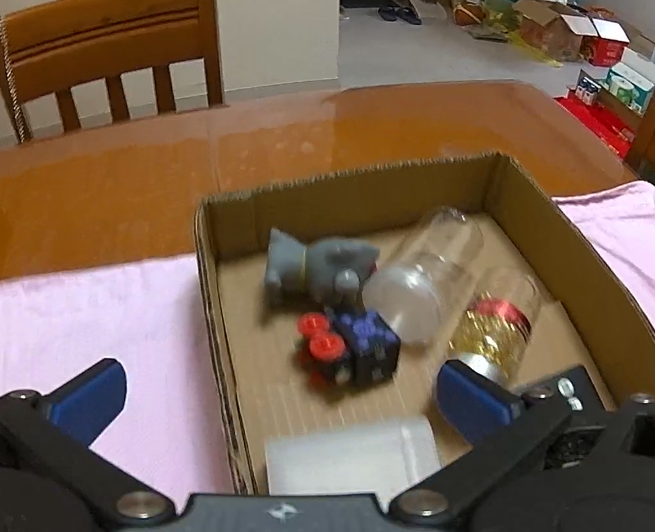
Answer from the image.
how far away is the white container near column 351, row 458 from the camera in this shot
In inches, please. Roughly is fine. Say it as you would aloud. -> eight inches
How far is the grey toy animal near column 319, row 269 from me, looking through this camera in inches? Roughly is fine. Say it as you would aloud. -> twelve inches
Which object, the glossy wooden table near column 160, row 167 or the pink cloth near column 82, row 319, has more distance to the camera? -> the glossy wooden table
Which sits in front relative to the camera, the spot at pixel column 332, row 389 or the spot at pixel column 473, row 25? -> the spot at pixel column 332, row 389
depth of the spot at pixel column 253, row 7
In inches, please. Roughly is fine. Say it as you would aloud. -> seventy inches
From this vantage point, how far off is the spot at pixel column 117, row 157 in inches? Roughly is fine. Say it as you would aloud. -> eighteen inches
Q: distance between the pink cloth near column 82, row 319 and the spot at pixel column 225, row 41 in inches? Roughly is fine. Say it as you would aloud. -> seventy-three inches
Looking from the camera, how much further away is the spot at pixel column 225, row 41 than the spot at pixel column 349, row 95 in inches? Roughly is fine. Say it as you would aloud. -> fifty inches
